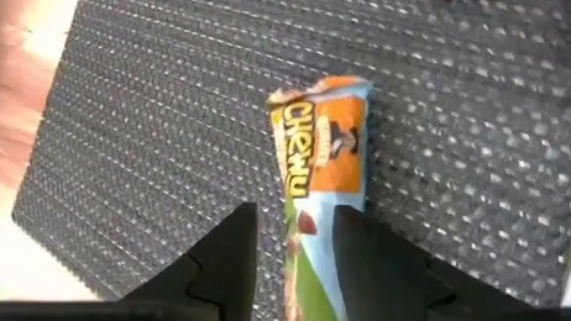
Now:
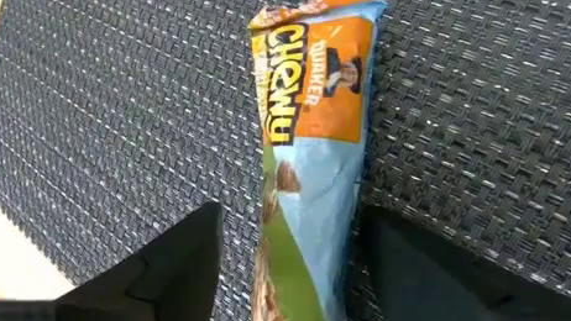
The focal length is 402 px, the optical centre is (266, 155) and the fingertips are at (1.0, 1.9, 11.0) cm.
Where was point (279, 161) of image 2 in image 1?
[299, 210]
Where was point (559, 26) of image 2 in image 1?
[508, 96]
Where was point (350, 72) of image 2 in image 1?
[349, 138]
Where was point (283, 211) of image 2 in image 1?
[305, 250]
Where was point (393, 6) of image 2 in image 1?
[382, 82]
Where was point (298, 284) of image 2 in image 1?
[320, 308]
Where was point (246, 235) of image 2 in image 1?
[275, 269]
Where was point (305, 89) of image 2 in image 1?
[316, 154]
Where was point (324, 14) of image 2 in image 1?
[326, 94]
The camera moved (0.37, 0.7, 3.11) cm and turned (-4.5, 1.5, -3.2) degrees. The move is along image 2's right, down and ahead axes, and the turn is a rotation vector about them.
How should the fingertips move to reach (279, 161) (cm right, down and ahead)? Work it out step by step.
Same point in image 1: (299, 210)
Lens distortion: small
Corrected for the turn = (299, 210) rotated by (4.5, -1.5, 3.2) degrees = (286, 180)
Shift in y = 180 - 161 = 19 px
Pixels from centre = 180 - 155 = 25 px
Depth = (focal length · move down - pixels from centre · move ahead) / shift = (402 · 0.7 - 25 · 3.11) / 19 = (281.4 - 77.75) / 19 = 203.65 / 19 = 10.7 cm
Right of the camera = (x - centre x) · depth / focal length = (279 - 266) · 10.7 / 402 = 0.3 cm
Down from the camera = (y - centre y) · depth / focal length = (161 - 155) · 10.7 / 402 = 0.2 cm
From the fingertips = (right, down, depth) - fingertips = (0.3, 0.2, 10.7) - (1.0, 1.9, 11.0) = (-0.7, -1.7, -0.3) cm
Between the fingers? maybe
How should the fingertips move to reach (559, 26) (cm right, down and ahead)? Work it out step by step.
Same point in image 1: (508, 96)
Lens distortion: small
Corrected for the turn = (508, 96) rotated by (4.5, -1.5, 3.2) degrees = (501, 78)
Shift in x = 501 - 559 = -58 px
Pixels from centre = 501 - 266 = 235 px
Depth = (focal length · move right - pixels from centre · move ahead) / shift = (402 · 0.37 - 235 · 3.11) / (-58) = (148.74 - 730.85) / (-58) = -582.11 / (-58) = 10.0 cm
Right of the camera = (x - centre x) · depth / focal length = (559 - 266) · 10.0 / 402 = 7.3 cm
Down from the camera = (y - centre y) · depth / focal length = (26 - 155) · 10.0 / 402 = -3.2 cm
From the fingertips = (right, down, depth) - fingertips = (7.3, -3.2, 10.0) - (1.0, 1.9, 11.0) = (6.3, -5.1, -1.0) cm
Between the fingers? no
